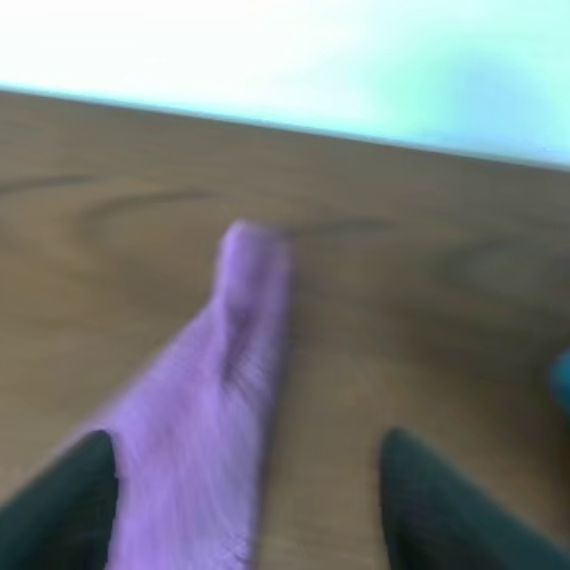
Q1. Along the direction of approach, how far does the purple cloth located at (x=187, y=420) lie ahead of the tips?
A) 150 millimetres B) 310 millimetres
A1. A

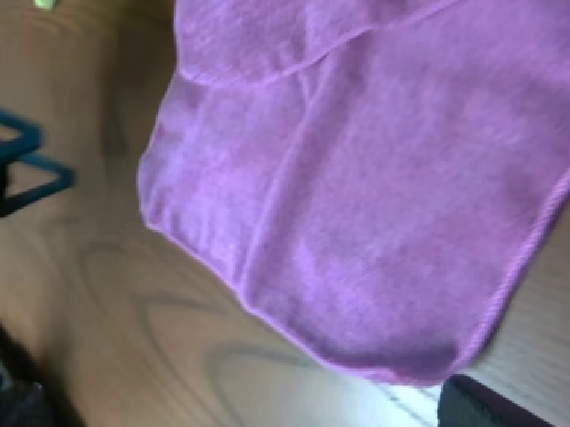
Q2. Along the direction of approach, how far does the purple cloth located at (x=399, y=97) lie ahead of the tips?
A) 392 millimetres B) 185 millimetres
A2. B

